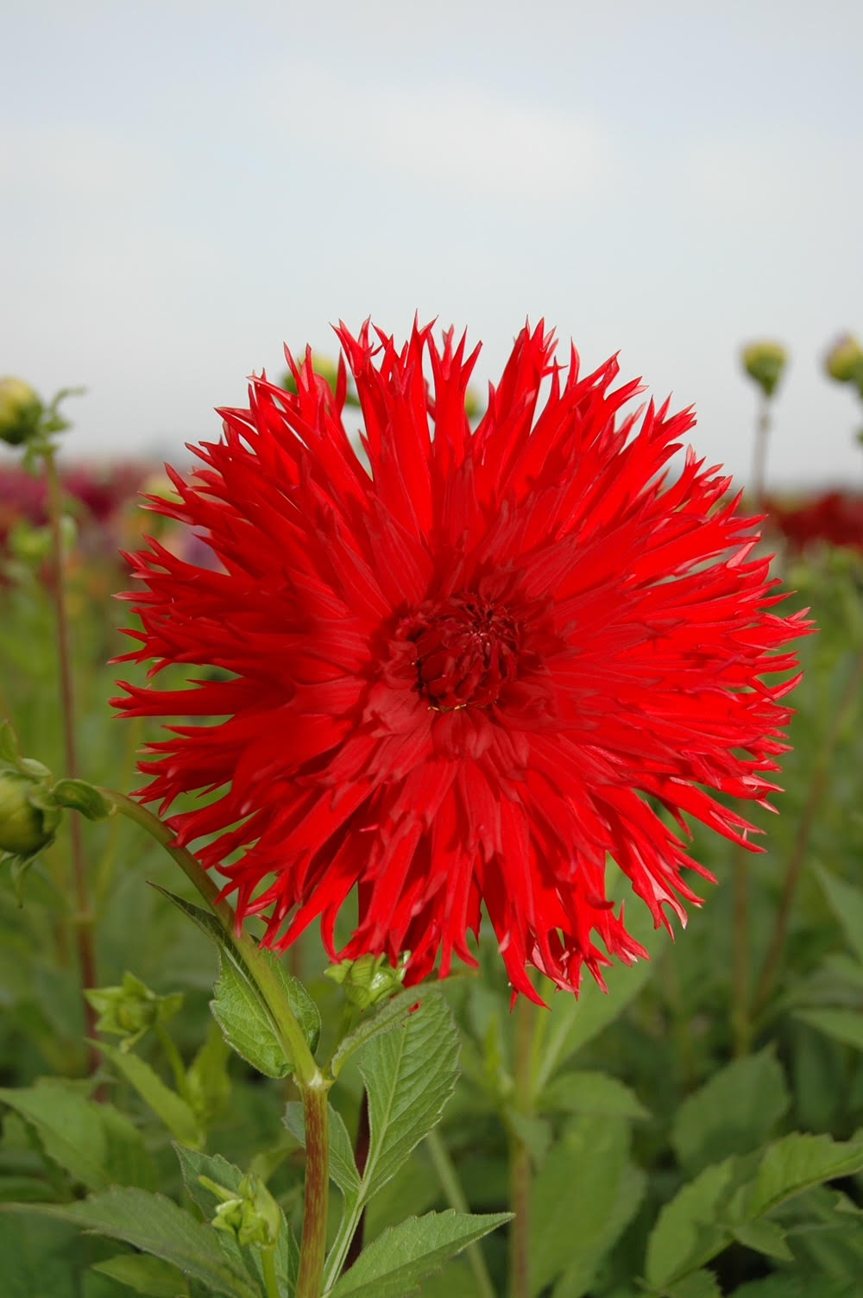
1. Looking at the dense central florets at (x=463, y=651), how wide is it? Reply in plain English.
Best guess: 2.7 centimeters.
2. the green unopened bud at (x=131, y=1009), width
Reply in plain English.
2.3 centimeters
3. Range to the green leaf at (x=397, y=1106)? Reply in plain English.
Looks like 35.0 centimeters.
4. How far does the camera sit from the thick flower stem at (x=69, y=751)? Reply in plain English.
Maybe 53.1 centimeters.
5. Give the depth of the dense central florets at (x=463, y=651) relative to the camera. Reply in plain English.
34.8 centimeters, roughly.
